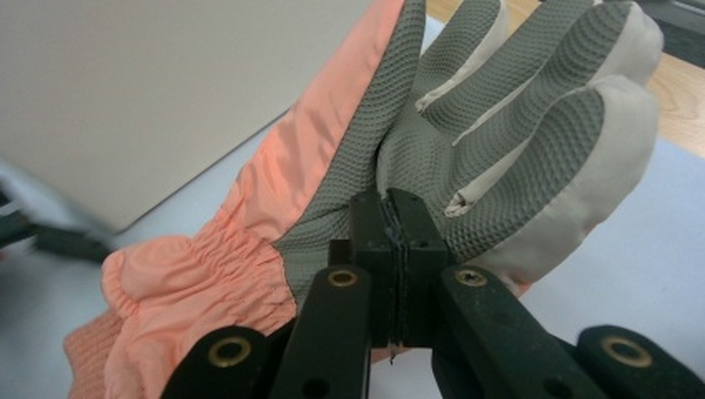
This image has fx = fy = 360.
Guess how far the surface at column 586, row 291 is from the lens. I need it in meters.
Roughly 0.179 m.
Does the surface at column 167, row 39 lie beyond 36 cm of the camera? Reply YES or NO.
NO.
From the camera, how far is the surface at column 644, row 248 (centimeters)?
Roughly 18.6 cm.
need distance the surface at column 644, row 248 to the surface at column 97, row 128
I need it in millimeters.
Roughly 290 mm.
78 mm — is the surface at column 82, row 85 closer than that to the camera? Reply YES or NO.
NO.
